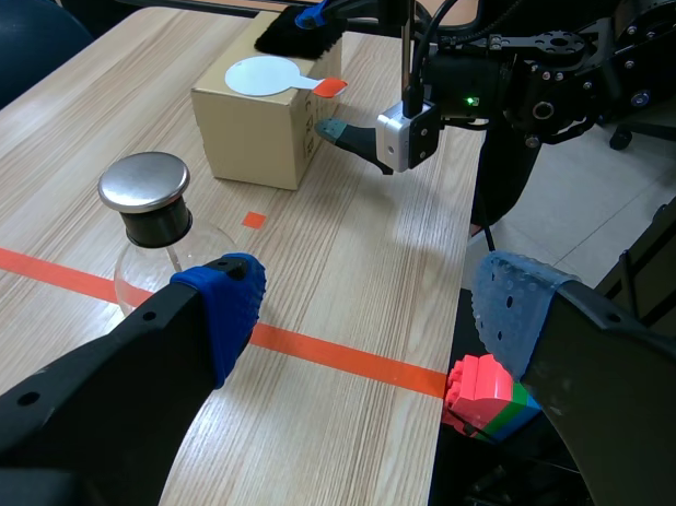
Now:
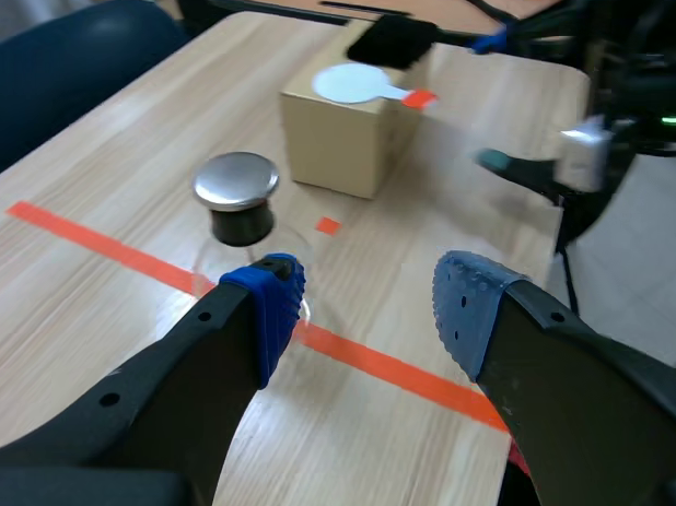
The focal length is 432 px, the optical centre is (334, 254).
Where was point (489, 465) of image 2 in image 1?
[425, 429]
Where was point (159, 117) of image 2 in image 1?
[66, 122]
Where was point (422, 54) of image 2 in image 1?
[332, 43]
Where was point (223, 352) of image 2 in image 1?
on the gripper
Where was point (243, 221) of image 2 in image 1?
[158, 221]
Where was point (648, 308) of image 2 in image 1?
[568, 270]
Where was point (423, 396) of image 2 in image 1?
[359, 374]
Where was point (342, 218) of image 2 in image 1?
[267, 211]
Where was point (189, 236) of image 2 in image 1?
[111, 244]
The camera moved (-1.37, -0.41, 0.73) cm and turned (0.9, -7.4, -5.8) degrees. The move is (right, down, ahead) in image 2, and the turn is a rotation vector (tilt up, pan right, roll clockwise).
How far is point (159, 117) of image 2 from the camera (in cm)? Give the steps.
Same point in image 1: (66, 122)
Lens distortion: small
Without the rotation = (66, 122) rotated by (-0.9, 7.4, 5.8) degrees = (152, 116)
Disparity in x = 152 - 159 = -7 px, too small to triangulate
Estimated depth ≈ 55.5 cm
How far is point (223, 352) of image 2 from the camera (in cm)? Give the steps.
Same point in image 1: it moves with the camera, so can't triangulate
Estimated depth ≈ 10.1 cm
